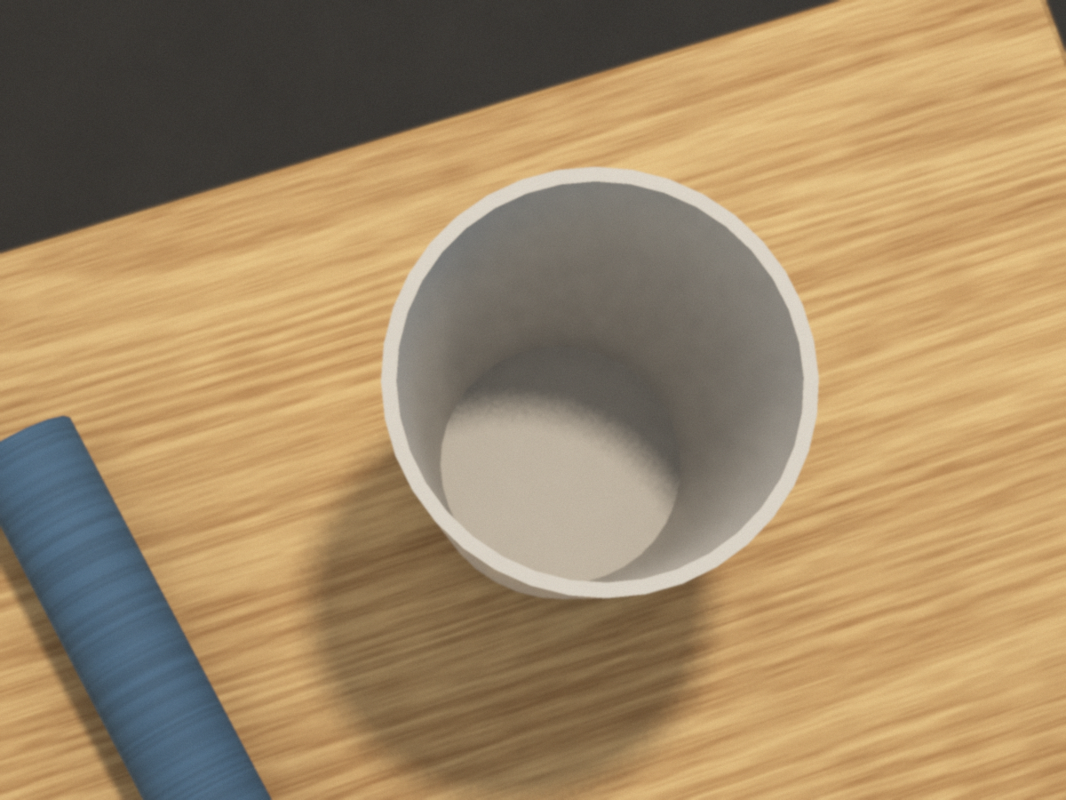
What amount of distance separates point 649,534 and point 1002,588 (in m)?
0.084

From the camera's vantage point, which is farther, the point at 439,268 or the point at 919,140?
the point at 919,140

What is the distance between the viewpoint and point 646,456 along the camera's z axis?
0.724 meters

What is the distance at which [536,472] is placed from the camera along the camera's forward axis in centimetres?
72.1

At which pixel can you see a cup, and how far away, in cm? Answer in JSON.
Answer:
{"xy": [599, 384], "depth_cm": 72.7}

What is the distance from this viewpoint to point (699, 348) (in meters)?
0.688

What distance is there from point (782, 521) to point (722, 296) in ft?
0.282

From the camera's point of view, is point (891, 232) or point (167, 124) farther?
point (167, 124)

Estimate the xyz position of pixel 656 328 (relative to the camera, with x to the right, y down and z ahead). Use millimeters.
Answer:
(27, -16, 699)

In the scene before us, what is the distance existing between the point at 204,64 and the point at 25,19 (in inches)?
3.92

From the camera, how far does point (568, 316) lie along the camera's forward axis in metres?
0.708

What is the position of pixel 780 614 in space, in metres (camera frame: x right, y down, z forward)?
(0.057, 0.050, 0.723)

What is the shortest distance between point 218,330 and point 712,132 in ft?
0.414

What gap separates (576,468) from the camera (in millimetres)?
722

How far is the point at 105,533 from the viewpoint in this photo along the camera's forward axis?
692 mm

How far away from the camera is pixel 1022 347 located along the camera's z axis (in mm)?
740

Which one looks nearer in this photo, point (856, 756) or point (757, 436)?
point (757, 436)

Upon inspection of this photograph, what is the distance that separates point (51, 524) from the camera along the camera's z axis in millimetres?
690
